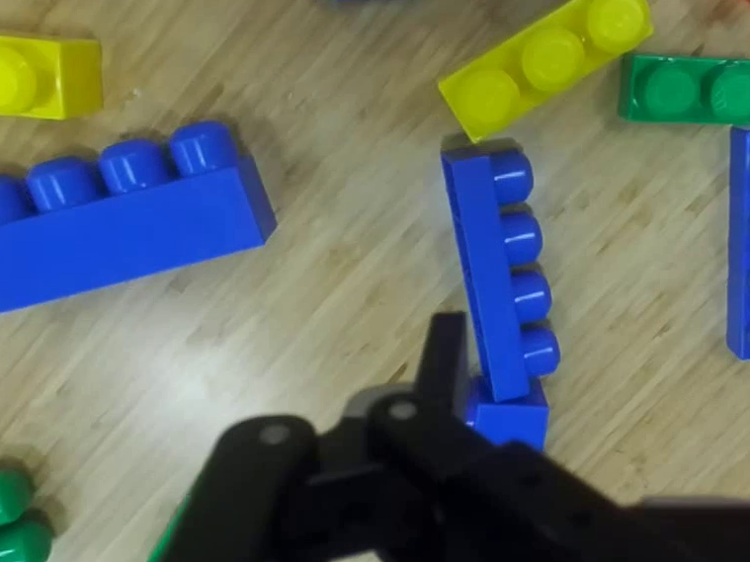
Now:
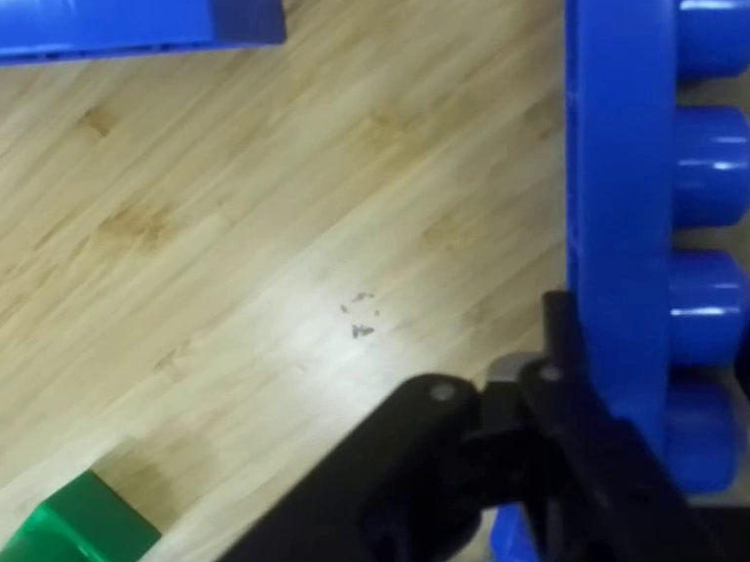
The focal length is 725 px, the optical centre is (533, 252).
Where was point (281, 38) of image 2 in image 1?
[275, 226]
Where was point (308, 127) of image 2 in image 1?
[297, 263]
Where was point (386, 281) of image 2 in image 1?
[351, 327]
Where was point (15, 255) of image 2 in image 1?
[135, 367]
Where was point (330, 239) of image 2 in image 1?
[319, 313]
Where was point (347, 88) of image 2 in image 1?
[314, 240]
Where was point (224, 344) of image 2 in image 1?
[271, 381]
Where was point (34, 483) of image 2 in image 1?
[166, 492]
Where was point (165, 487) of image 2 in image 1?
hidden
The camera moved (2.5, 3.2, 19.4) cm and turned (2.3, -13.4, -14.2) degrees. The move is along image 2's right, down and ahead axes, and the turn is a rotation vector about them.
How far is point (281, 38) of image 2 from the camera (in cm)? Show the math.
In image 1: (275, 226)
Lens distortion: small
Corrected for the turn = (275, 226) rotated by (-2.3, 13.4, 14.2) degrees = (463, 217)
Shift in x = 463 − 281 = 182 px
Pixels from centre = 463 − 533 = -70 px
Depth = (focal length × move right − pixels from centre × move ahead) ÷ shift = (725 × 2.5 − (-70) × 19.4) ÷ 182 = (1812.5 − (-1358)) ÷ 182 = 3170.5 ÷ 182 = 17.4 cm
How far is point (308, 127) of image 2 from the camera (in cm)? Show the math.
In image 1: (297, 263)
Lens distortion: small
Corrected for the turn = (297, 263) rotated by (-2.3, 13.4, 14.2) degrees = (473, 256)
Shift in x = 473 − 308 = 165 px
Pixels from centre = 473 − 533 = -60 px
Depth = (focal length × move right − pixels from centre × move ahead) ÷ shift = (725 × 2.5 − (-60) × 19.4) ÷ 165 = (1812.5 − (-1164)) ÷ 165 = 2976.5 ÷ 165 = 18.0 cm
